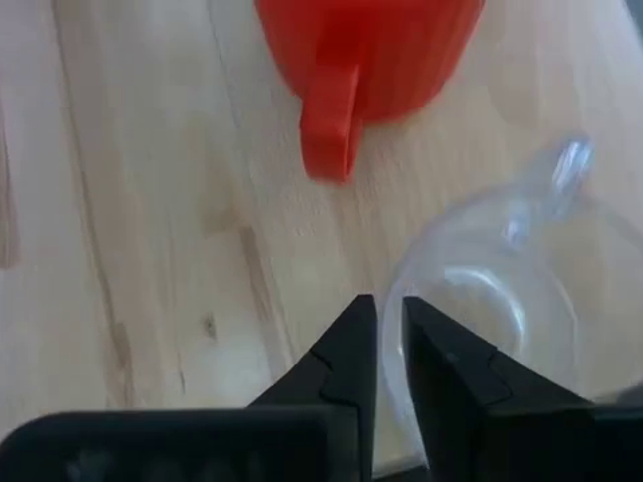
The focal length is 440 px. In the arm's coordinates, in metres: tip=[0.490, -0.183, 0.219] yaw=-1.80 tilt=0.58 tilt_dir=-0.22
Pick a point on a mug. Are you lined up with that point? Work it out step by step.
Mug: at (366, 52)
Where the gripper would land: (373, 329)
Offset right in the image: about -0.008 m
Offset up in the image: about 0.075 m
Image right, in the arm's axes = (cos(yaw), sin(yaw)) = (cos(-1.80), sin(-1.80)) = (-0.227, -0.974)
Image up, in the arm's axes = (-sin(yaw), cos(yaw)) = (0.974, -0.227)
Move = offset right * image right + offset up * image up = -0.008 * (-0.227, -0.974) + 0.075 * (0.974, -0.227) = (0.075, -0.009) m
New position = tip + move = (0.490, -0.183) + (0.075, -0.009) = (0.565, -0.192) m
Distance to move = sqrt(0.075^2 + (-0.009)^2) = 0.076 m
Lined up (within 0.02 m)? 0.076 >= 0.02, so no
